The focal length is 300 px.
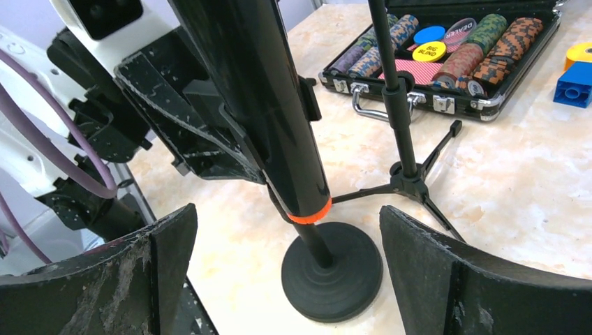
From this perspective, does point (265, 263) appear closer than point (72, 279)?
No

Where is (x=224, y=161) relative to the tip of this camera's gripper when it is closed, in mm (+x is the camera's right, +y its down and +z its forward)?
(-50, -26, 77)

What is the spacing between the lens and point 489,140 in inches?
14.21

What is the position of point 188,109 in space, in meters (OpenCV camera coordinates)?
(-0.072, -0.040, 0.201)

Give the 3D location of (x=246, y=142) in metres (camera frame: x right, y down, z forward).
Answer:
(-0.024, -0.013, 0.145)

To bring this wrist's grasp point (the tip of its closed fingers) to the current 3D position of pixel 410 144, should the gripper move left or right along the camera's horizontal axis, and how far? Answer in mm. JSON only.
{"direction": "right", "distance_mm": 113}

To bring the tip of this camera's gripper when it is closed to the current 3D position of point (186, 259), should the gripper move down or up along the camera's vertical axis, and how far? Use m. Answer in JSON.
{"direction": "down", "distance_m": 0.019}

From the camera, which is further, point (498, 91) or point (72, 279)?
point (498, 91)

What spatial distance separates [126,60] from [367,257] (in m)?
0.27

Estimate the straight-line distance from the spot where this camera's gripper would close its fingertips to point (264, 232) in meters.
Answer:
0.27

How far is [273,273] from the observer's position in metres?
0.36

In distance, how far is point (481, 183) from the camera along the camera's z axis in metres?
0.33

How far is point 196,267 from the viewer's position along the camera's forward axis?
41.5 centimetres

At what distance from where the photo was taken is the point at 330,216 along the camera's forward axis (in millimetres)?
382

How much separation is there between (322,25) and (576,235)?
70.6 cm

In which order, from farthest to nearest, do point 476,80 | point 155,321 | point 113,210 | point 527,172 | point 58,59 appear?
point 113,210 > point 476,80 > point 527,172 > point 58,59 > point 155,321

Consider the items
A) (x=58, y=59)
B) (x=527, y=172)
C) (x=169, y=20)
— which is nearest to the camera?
(x=58, y=59)

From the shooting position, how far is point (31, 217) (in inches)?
27.11

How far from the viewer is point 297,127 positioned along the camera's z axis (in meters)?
0.15

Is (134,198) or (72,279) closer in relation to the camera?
(72,279)

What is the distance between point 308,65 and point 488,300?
25.88 inches

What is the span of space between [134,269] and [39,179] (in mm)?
418

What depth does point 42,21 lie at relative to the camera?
1.906 feet

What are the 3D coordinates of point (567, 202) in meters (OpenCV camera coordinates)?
(0.257, 0.031, 0.283)

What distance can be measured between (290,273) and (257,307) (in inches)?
2.19

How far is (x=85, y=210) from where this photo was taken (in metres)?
0.43

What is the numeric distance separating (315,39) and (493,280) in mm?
768
